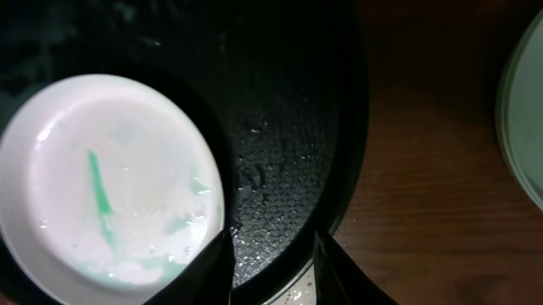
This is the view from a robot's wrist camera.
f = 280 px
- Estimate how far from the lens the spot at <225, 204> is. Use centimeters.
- It's roughly 20.9 cm from the lens.
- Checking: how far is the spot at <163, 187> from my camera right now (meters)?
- The camera is 0.213 m from the spot at <163, 187>.
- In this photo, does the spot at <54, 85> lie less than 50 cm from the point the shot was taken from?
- Yes.
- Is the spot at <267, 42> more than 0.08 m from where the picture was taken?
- Yes.
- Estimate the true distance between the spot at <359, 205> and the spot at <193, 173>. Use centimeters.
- About 12.6 cm apart.
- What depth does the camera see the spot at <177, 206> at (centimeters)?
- The depth is 21.3 cm.
